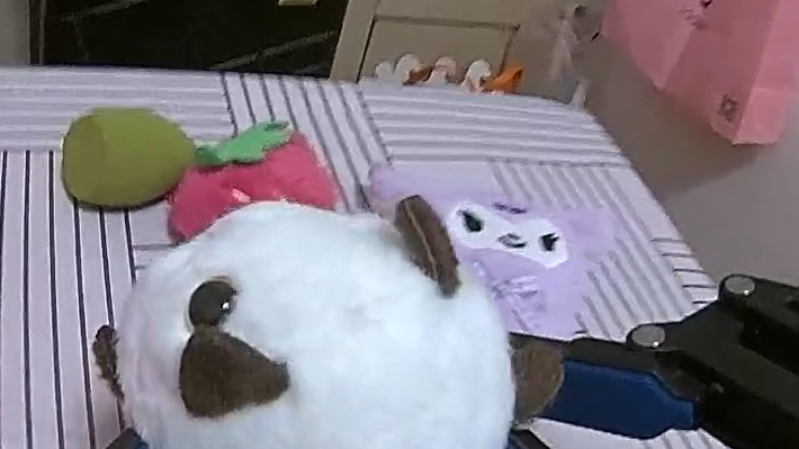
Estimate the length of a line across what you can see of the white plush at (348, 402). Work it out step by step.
True span: about 7.4 cm
Opposite edges: (129, 424), (536, 384)
Span in the image = sqrt((536 - 129)^2 + (424 - 384)^2) = 409 px
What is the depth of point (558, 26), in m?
1.194
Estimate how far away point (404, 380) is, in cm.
12.2
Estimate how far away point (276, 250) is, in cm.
13.3
